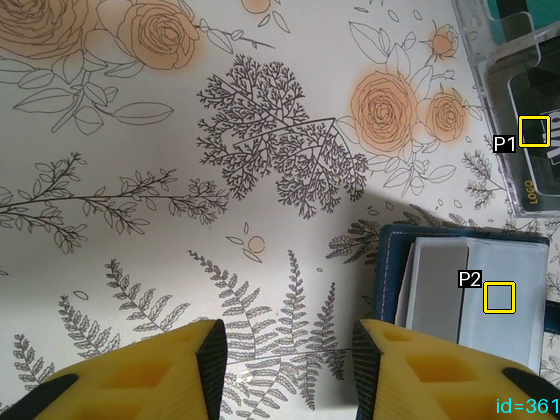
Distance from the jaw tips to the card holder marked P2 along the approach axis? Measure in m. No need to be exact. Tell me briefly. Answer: Estimated 0.08 m.
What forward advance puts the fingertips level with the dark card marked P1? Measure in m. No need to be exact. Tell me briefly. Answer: 0.12 m along the approach axis.
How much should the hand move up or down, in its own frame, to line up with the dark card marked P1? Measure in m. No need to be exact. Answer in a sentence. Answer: Go 0.03 m up.
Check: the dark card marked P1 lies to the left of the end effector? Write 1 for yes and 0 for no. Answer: 0
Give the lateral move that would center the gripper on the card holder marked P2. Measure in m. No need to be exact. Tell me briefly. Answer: Something like 0.12 m to the right.
